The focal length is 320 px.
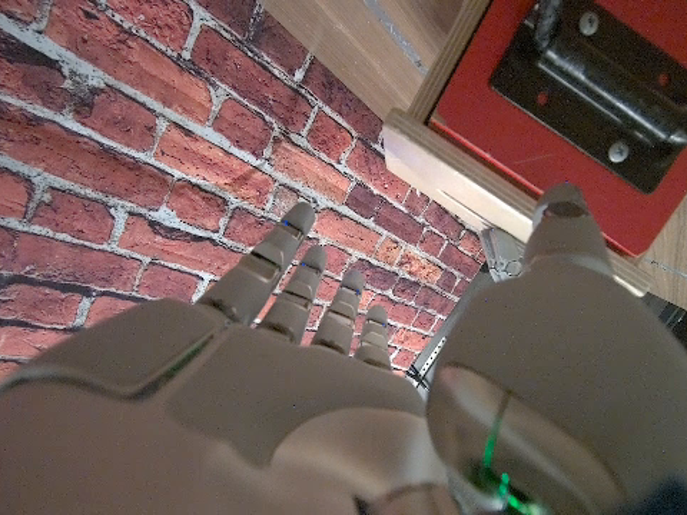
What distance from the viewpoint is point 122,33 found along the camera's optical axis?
431 mm

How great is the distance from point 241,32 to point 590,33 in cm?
48.3

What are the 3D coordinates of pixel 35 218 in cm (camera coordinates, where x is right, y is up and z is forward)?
(-40.3, 4.7, 46.0)

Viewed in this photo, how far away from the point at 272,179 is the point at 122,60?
0.23m

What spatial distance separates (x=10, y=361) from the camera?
20.31 inches

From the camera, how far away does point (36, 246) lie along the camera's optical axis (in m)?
0.47

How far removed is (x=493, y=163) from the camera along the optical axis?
14.4 centimetres

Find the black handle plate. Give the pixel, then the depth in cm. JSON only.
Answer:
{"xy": [610, 86], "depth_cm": 12.0}

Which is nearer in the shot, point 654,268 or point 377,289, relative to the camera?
point 654,268

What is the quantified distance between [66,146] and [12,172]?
2.52 inches

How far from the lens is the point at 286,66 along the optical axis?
20.63 inches

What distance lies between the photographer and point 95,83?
1.444 ft

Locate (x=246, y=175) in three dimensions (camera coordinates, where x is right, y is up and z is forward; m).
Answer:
(-0.160, 0.128, 0.561)

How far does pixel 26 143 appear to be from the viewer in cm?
43.4

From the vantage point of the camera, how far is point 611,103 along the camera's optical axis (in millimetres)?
124

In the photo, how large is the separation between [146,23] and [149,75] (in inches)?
2.13

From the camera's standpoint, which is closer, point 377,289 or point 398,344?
point 377,289

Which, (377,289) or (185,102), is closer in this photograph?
(185,102)
